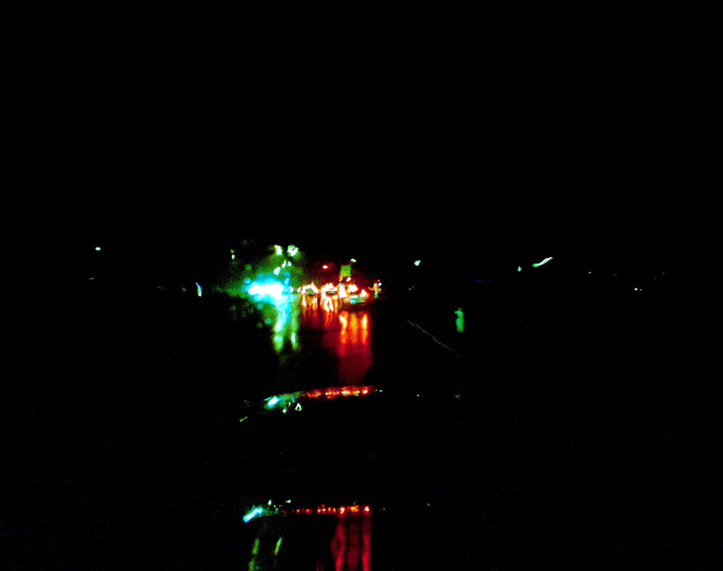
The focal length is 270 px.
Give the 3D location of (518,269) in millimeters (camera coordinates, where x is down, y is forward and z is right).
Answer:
(-511, 9850, 5540)

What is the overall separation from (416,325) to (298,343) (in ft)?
14.9

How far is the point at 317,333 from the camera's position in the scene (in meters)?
8.47

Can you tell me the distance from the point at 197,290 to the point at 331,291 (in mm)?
36864

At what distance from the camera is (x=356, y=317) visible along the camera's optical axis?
655 inches

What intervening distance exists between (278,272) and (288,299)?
637cm

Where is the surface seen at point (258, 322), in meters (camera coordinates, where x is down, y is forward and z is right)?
(1.59, 11.34, -4.54)

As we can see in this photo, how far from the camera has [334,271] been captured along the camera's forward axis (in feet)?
222

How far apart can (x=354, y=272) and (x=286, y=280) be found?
1674cm

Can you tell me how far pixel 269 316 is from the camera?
1338cm

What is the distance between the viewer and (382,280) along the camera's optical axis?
2760 inches

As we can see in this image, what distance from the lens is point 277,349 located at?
21.2 ft

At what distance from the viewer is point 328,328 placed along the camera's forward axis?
967cm

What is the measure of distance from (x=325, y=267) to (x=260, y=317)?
54181 mm

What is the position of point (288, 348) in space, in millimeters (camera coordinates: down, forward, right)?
(1538, 6503, -1879)

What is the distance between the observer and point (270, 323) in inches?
431

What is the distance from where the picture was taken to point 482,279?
13035mm
